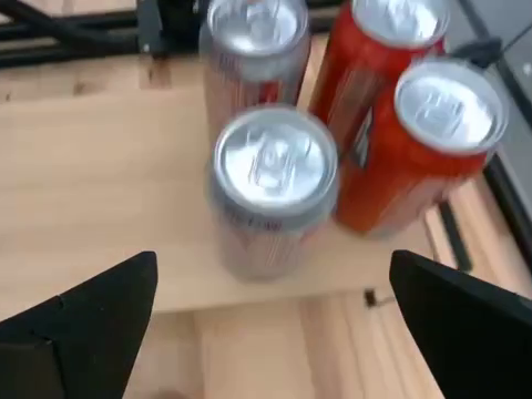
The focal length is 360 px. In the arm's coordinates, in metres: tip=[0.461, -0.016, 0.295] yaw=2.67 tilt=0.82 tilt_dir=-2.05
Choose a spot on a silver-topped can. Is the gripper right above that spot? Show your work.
Silver-topped can: pixel (432, 129)
Spot straight below the gripper: (251, 344)
Offset right in the image ≈ 0.085 m
Offset up in the image ≈ 0.080 m
Image right, in the arm's axes = (cos(yaw), sin(yaw)) = (cos(2.67), sin(2.67)) = (-0.891, 0.454)
Image up, in the arm's axes = (-sin(yaw), cos(yaw)) = (-0.454, -0.891)
Move = offset right × image right + offset up × image up = 0.085 × (-0.891, 0.454) + 0.080 × (-0.454, -0.891) = (-0.112, -0.033) m
Goal = tip + move = (0.461, -0.016) + (-0.112, -0.033) = (0.349, -0.049) m
Length of the move = √((-0.112)² + (-0.033)²) = 0.117 m
Lined up (within 0.02 m)? 0.117 ≥ 0.02, so no
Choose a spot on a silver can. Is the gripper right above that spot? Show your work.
Silver can: pixel (275, 156)
Spot straight below the gripper: (251, 344)
Offset right in the image ≈ 0.004 m
Offset up in the image ≈ 0.062 m
Image right, in the arm's axes = (cos(yaw), sin(yaw)) = (cos(2.67), sin(2.67)) = (-0.891, 0.454)
Image up, in the arm's axes = (-sin(yaw), cos(yaw)) = (-0.454, -0.891)
Move = offset right × image right + offset up × image up = 0.004 × (-0.891, 0.454) + 0.062 × (-0.454, -0.891) = (-0.032, -0.053) m
Goal = tip + move = (0.461, -0.016) + (-0.032, -0.053) = (0.429, -0.069) m
Length of the move = √((-0.032)² + (-0.053)²) = 0.062 m
Lined up (within 0.02 m)? 0.062 ≥ 0.02, so no
